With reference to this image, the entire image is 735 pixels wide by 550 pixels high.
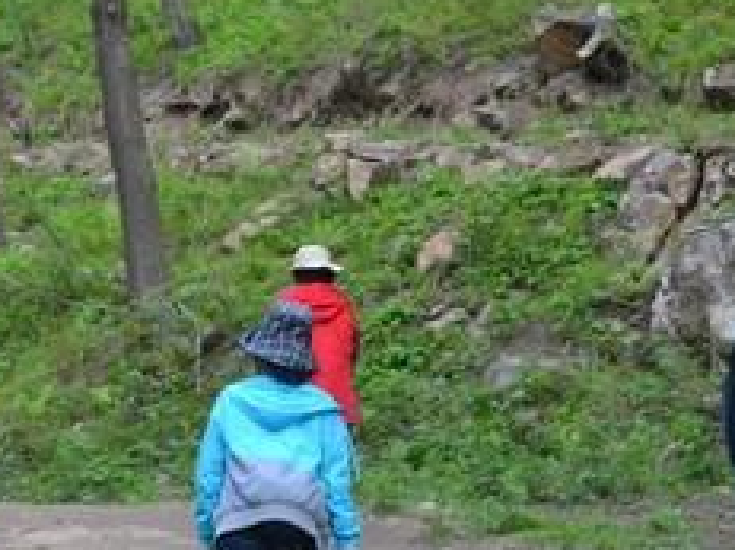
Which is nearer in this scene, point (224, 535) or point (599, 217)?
point (224, 535)

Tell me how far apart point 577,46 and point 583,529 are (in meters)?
8.25

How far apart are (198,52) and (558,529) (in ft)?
41.3

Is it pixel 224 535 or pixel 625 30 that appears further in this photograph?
pixel 625 30

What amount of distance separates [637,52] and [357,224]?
3.15m

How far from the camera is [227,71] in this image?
74.8ft

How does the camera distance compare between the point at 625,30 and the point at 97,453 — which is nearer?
the point at 97,453

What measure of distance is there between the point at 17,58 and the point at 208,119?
4.86m

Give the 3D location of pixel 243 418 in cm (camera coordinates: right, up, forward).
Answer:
(-44, -51, 745)

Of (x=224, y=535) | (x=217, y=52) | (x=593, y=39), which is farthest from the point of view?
(x=217, y=52)

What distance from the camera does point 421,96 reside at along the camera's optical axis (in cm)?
2062

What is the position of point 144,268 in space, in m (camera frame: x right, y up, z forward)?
(-1.87, 0.05, 17.64)

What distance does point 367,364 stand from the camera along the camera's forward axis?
1600 centimetres

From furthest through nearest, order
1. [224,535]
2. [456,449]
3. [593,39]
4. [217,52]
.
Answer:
[217,52] → [593,39] → [456,449] → [224,535]

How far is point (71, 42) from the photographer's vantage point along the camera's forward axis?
26.4 metres

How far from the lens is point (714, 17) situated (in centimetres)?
1937

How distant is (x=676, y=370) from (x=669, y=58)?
16.8ft

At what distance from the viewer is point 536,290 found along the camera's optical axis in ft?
52.2

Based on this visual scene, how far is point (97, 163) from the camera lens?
74.9 ft

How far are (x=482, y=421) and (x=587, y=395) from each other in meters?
0.75

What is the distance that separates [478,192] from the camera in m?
17.4

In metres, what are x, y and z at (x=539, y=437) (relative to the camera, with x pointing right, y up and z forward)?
(1.14, -1.08, 14.18)
